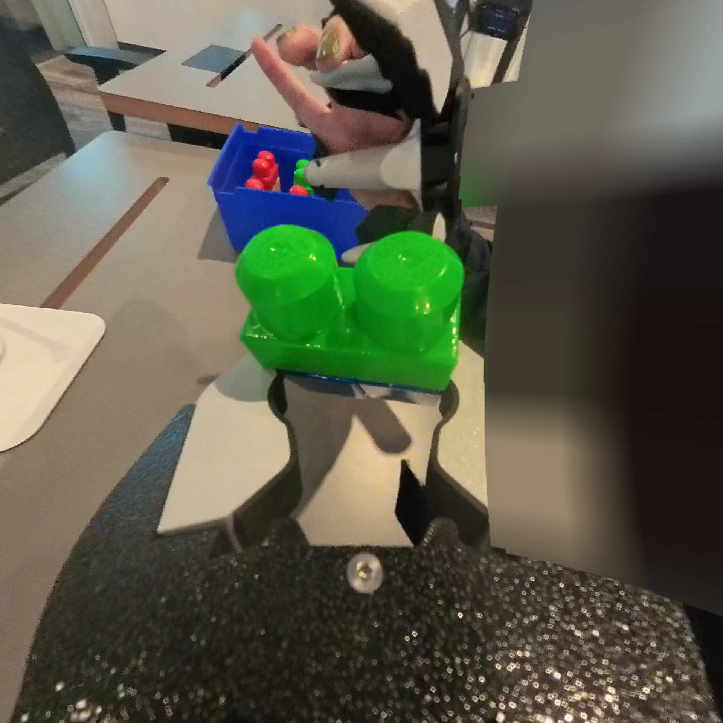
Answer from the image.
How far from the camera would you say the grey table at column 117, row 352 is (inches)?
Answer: 13.5
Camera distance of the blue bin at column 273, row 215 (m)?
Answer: 0.422
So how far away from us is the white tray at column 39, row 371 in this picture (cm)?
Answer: 31.0
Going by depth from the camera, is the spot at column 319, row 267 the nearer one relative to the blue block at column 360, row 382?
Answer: Yes.
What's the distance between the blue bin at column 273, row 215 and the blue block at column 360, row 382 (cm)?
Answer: 40.2
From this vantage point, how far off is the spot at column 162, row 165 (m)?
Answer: 0.582
